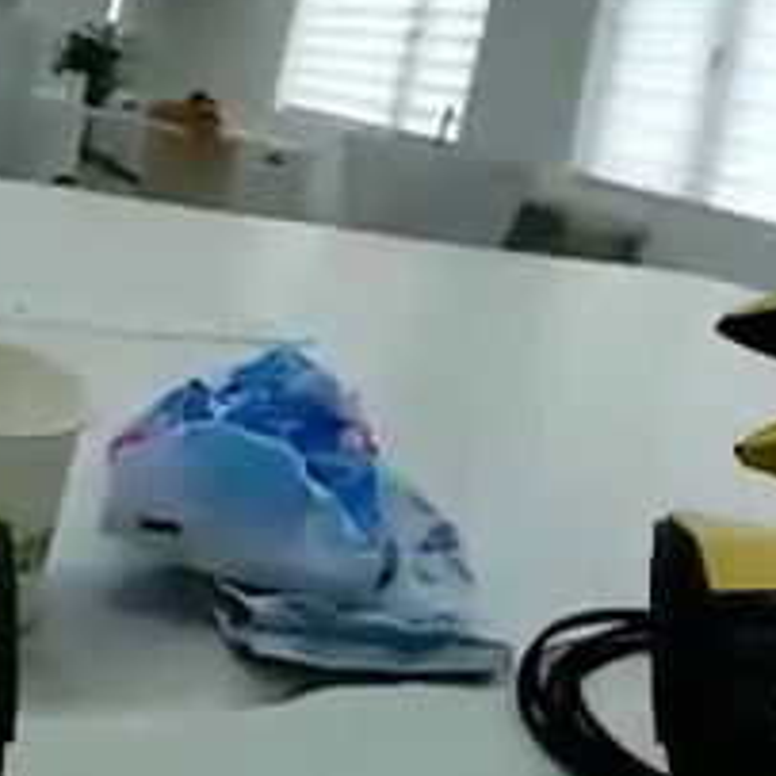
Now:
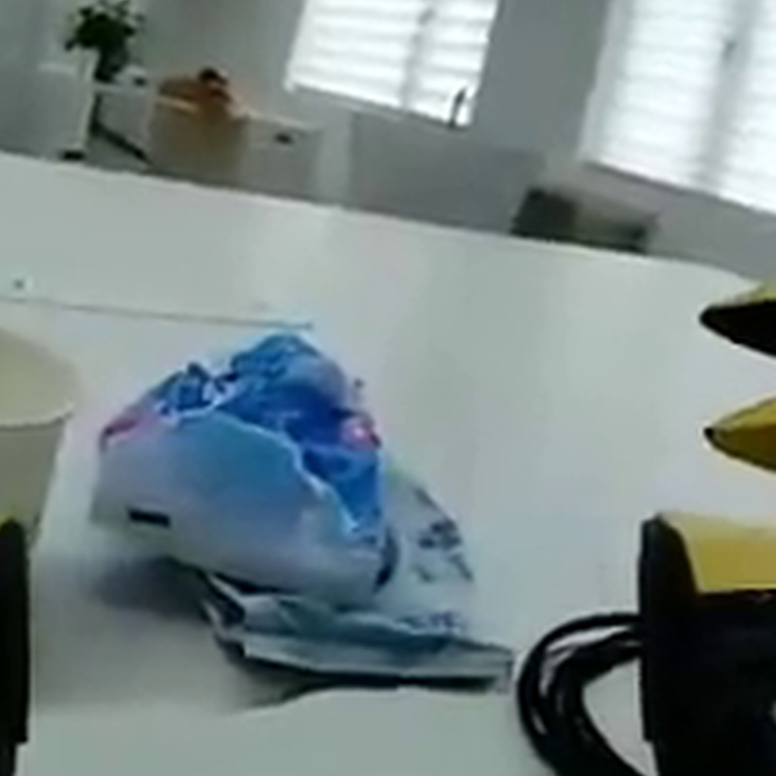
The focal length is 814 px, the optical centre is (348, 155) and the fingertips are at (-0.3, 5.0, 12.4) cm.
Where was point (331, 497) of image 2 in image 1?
[332, 502]
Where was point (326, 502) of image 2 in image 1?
[328, 507]
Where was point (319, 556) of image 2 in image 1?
[323, 559]
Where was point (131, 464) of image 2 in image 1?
[141, 475]
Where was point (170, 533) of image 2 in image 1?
[180, 540]
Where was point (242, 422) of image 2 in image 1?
[248, 431]
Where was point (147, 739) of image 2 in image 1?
[155, 737]
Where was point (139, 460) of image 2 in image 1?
[148, 471]
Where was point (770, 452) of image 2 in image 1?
out of view
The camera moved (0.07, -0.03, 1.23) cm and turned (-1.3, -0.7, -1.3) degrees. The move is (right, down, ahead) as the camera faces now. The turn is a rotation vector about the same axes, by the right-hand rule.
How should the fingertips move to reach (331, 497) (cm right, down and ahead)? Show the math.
Same point in image 1: (332, 502)
Lens distortion: significant, but it mostly cancels in the depth
Without the rotation = (332, 502) rotated by (1.3, 0.7, 1.3) degrees = (334, 480)
Parallax in y = 480 − 497 = -17 px
Pixels from centre = 480 − 155 = 325 px
Depth = (focal length × move down − pixels from centre × move ahead) / parallax = (814 × (-0.03) − 325 × 1.23) / (-17) = (-24.42 − 399.75) / (-17) = -424.17 / (-17) = 25.0 cm
Right of the camera ≈ -0.6 cm
Down from the camera ≈ 11.1 cm
Offset = (right, down, depth) − fingertips = (-0.6, 11.1, 25.0) − (-0.3, 5.0, 12.4) = (-0.3, 6.1, 12.6) cm
If I closed now, would that point be between the fingertips? no
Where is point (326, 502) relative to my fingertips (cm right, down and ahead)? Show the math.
Same point in image 1: (328, 507)
Lens distortion: significant, but it mostly cancels in the depth
Without the rotation = (328, 507) rotated by (1.3, 0.7, 1.3) degrees = (330, 485)
Parallax in y = 485 − 502 = -17 px
Pixels from centre = 485 − 155 = 330 px
Depth = (focal length × move down − pixels from centre × move ahead) / parallax = (814 × (-0.03) − 330 × 1.23) / (-17) = (-24.42 − 405.9) / (-17) = -430.32 / (-17) = 25.3 cm
Right of the camera ≈ -0.7 cm
Down from the camera ≈ 11.5 cm
Offset = (right, down, depth) − fingertips = (-0.7, 11.5, 25.3) − (-0.3, 5.0, 12.4) = (-0.4, 6.5, 12.9) cm
If I closed now, would that point be between the fingertips? no
